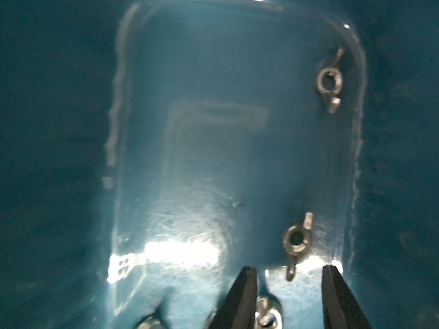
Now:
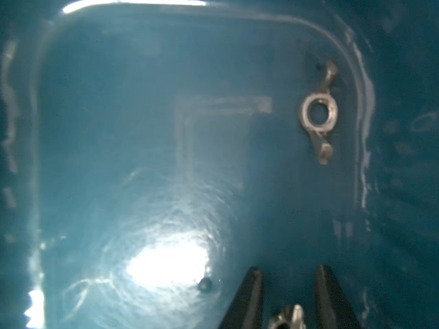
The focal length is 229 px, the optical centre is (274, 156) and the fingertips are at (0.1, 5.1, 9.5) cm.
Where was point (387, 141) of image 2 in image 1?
[374, 106]
